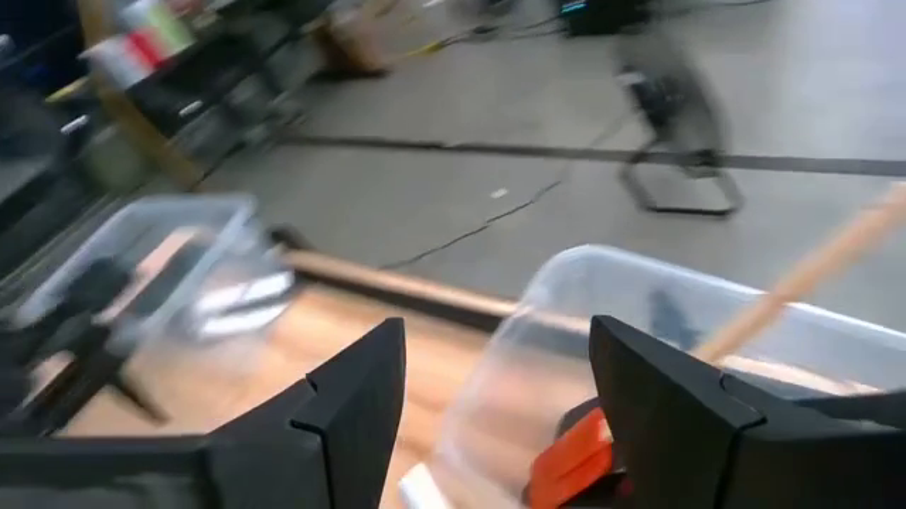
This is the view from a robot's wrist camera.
right shift needed to reach the small red spatula near (574, 455)? Answer yes or no.

yes

Tool tip moves 0.3m along its heading. Still short of the small red spatula near (574, 455) afterwards? Answer yes or no.

no

